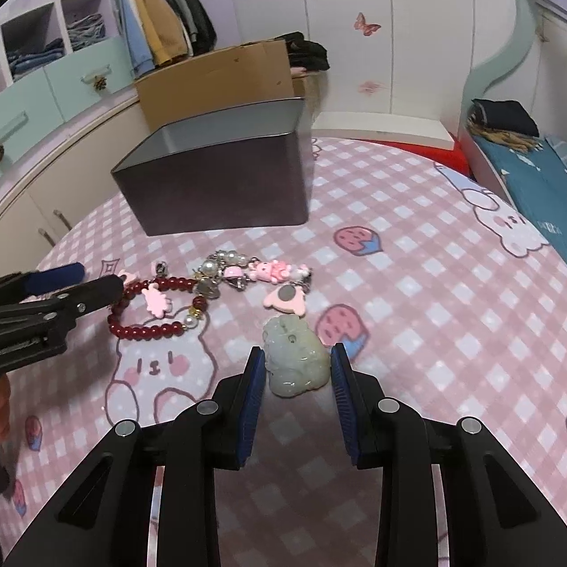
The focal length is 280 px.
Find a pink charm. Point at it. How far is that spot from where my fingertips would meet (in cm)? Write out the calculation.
Where the fingertips would meet: at (297, 366), depth ≈ 12.9 cm
Pink charm: at (286, 298), depth ≈ 15.2 cm
Ahead = object depth − fingertip depth = 15.2 − 12.9 = 2.3 cm
Right of the fingertips ≈ -0.6 cm
Down from the fingertips ≈ -3.2 cm
Total distance = √(ahead² + right² + down²) = √(2.3² + (-0.6)² + (-3.2)²) = 4.0 cm
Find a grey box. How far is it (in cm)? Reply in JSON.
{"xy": [232, 167], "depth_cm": 15.6}
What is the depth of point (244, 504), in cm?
9.1
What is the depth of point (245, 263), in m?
0.170
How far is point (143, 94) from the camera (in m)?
0.640
